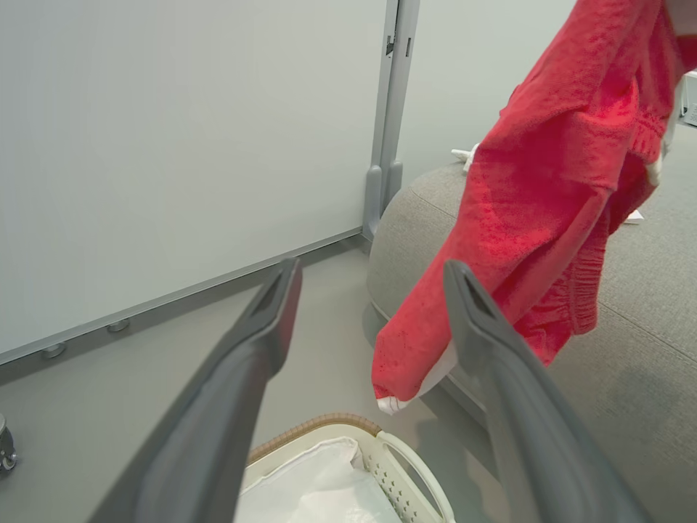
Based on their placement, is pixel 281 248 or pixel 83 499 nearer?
pixel 83 499

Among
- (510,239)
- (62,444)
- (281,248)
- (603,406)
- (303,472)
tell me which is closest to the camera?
(510,239)

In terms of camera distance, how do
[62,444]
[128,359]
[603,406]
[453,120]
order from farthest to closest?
[453,120]
[128,359]
[62,444]
[603,406]

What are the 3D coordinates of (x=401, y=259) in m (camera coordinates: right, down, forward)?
(0.079, -0.004, 0.519)

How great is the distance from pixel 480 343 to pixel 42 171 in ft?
1.887

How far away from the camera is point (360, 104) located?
69.5 centimetres

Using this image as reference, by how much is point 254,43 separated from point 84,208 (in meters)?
0.343

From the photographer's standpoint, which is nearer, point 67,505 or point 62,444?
point 67,505

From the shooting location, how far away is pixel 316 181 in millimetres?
727

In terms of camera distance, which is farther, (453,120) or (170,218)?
(453,120)

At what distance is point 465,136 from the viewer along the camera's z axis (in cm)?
95.8

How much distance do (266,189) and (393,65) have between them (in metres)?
0.364

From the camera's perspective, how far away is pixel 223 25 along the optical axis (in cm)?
48.1

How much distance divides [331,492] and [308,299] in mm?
397

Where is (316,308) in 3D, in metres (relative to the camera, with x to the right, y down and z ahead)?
(-0.065, 0.098, 0.756)

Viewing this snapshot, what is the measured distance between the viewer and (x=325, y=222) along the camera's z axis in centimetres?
80.6

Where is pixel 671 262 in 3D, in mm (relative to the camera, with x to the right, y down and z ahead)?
(348, 2, 354)

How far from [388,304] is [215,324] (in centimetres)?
35.3

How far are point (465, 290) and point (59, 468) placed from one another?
2.105ft

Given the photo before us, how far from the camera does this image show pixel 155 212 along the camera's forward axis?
56.3 cm

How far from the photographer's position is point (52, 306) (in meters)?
0.541

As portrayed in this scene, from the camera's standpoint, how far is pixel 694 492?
0.956ft

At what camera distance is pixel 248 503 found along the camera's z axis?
38.5 cm
